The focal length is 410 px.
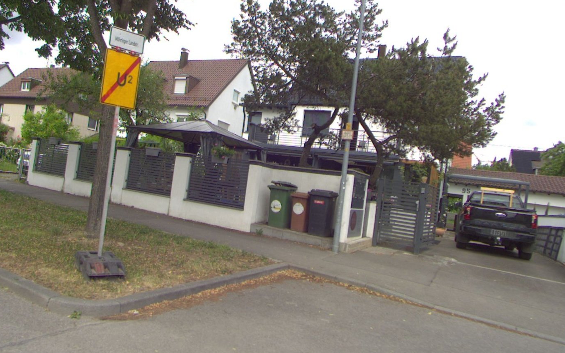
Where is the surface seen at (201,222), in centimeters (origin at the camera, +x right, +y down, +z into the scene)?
(-219, 120, 1081)

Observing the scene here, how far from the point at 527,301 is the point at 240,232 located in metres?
5.97

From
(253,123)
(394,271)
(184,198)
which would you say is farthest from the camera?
(253,123)

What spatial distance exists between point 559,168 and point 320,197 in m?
31.7

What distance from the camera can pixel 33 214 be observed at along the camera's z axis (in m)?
8.28

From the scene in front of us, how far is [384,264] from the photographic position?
27.0 feet

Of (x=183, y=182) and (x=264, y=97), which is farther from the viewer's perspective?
(x=183, y=182)

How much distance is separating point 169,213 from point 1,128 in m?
33.8

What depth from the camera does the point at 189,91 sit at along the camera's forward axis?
104 ft

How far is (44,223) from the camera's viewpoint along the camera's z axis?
7367mm

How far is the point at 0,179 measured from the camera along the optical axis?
15218mm

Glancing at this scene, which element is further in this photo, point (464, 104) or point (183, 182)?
point (183, 182)

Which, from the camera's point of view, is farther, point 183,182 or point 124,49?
point 183,182

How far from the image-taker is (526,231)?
1121 centimetres

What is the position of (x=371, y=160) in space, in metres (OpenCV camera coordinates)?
(3.98, -0.68, 18.50)

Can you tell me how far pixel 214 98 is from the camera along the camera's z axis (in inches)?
1200

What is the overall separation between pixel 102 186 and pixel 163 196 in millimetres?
4982

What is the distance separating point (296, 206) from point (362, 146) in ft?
32.3

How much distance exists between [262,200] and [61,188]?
7.94 meters

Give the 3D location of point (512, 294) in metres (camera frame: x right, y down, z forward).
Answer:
(3.92, 1.94, 7.23)

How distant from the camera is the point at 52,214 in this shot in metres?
8.51

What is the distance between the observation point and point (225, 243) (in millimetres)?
8051

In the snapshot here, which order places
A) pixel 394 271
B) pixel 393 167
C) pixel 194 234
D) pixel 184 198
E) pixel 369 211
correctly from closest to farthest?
pixel 394 271, pixel 194 234, pixel 369 211, pixel 184 198, pixel 393 167
